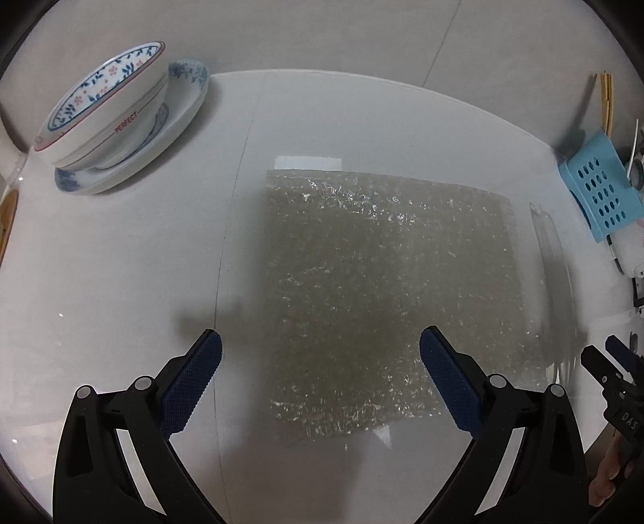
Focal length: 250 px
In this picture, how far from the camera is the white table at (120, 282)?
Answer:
14.2 cm.
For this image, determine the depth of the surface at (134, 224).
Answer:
15.6 cm.
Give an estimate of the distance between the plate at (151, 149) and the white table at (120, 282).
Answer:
10.6 cm.
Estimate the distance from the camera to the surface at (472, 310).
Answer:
15.9 cm.
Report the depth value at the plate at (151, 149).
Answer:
14.7 cm.
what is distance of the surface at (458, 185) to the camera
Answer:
19.4 cm.
